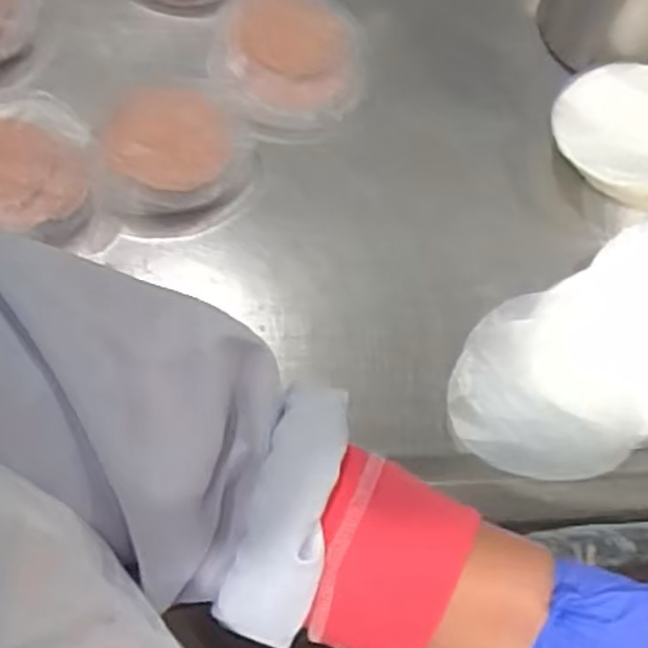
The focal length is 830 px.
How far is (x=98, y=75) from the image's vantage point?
0.682m

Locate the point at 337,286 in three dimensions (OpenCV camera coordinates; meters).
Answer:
(0.010, -0.028, 0.608)

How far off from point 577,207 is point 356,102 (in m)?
0.194

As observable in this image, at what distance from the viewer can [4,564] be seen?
24.9 centimetres

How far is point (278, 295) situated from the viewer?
1.965ft

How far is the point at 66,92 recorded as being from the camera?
66.2cm

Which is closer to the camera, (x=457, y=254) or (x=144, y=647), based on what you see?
(x=144, y=647)

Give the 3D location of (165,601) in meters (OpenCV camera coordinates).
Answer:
(-0.065, 0.113, 0.341)

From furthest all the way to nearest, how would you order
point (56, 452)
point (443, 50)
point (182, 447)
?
point (443, 50) > point (182, 447) > point (56, 452)

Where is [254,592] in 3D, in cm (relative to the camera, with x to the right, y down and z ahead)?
(-2.9, 11.3, 35.5)

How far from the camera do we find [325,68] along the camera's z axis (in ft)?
2.182

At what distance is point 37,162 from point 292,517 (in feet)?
1.262

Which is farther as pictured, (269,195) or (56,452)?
(269,195)

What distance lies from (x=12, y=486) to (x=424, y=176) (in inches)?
18.54

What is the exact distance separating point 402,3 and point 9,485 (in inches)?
23.58

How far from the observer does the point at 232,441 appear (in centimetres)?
36.2

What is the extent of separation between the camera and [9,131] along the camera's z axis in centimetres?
60.8

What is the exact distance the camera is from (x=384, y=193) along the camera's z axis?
65.1cm

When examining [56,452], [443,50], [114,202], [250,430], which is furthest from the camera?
[443,50]

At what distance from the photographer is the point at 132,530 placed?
1.016 ft

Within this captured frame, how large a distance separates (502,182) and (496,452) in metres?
0.225

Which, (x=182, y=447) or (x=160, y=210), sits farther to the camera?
(x=160, y=210)

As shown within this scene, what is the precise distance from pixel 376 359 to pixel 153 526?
11.47 inches
